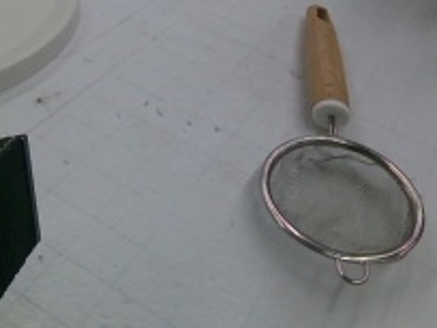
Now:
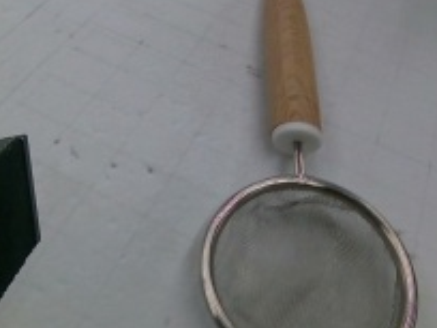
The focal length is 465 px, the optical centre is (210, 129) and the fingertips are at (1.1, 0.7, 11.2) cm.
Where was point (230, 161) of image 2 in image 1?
[278, 130]
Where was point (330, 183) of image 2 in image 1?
[357, 143]
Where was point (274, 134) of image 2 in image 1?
[314, 108]
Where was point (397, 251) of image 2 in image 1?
[409, 191]
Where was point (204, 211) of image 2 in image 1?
[259, 159]
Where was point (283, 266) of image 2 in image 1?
[320, 200]
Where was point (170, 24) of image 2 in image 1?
[229, 38]
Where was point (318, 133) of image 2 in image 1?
[348, 111]
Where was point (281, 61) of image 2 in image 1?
[319, 62]
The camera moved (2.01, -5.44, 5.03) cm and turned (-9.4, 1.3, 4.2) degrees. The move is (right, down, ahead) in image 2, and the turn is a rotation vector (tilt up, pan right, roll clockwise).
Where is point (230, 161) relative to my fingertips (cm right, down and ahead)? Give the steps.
In image 1: (278, 130)
Lens distortion: small
With the camera's turn undone = (278, 130) rotated by (9.4, -1.3, -4.2) degrees = (265, 49)
Disparity in y = 49 - 161 = -112 px
Pixels from centre = 49 - 129 = -80 px
Depth = (focal length · move down - pixels from centre · move ahead) / disparity = (465 · (-5.44) - (-80) · 5.03) / (-112) = (-2529.6 - (-402.4)) / (-112) = -2127.2 / (-112) = 19.0 cm
Right of the camera = (x - centre x) · depth / focal length = (230 - 210) · 19.0 / 465 = 0.8 cm
Down from the camera = (y - centre y) · depth / focal length = (161 - 129) · 19.0 / 465 = 1.3 cm
From the fingertips = (right, down, depth) - fingertips = (0.8, 1.3, 19.0) - (1.1, 0.7, 11.2) = (-0.3, 0.6, 7.8) cm
If I closed now, would that point be between the fingertips? no
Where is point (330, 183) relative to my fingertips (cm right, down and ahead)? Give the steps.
In image 1: (357, 143)
Lens distortion: small
With the camera's turn undone = (357, 143) rotated by (9.4, -1.3, -4.2) degrees = (345, 56)
Disparity in y = 56 - 183 = -127 px
Pixels from centre = 56 - 129 = -73 px
Depth = (focal length · move down - pixels from centre · move ahead) / disparity = (465 · (-5.44) - (-73) · 5.03) / (-127) = (-2529.6 - (-367.19)) / (-127) = -2162.41 / (-127) = 17.0 cm
Right of the camera = (x - centre x) · depth / focal length = (330 - 210) · 17.0 / 465 = 4.4 cm
Down from the camera = (y - centre y) · depth / focal length = (183 - 129) · 17.0 / 465 = 2.0 cm
From the fingertips = (right, down, depth) - fingertips = (4.4, 2.0, 17.0) - (1.1, 0.7, 11.2) = (3.3, 1.3, 5.8) cm
If I closed now, would that point be between the fingertips? no
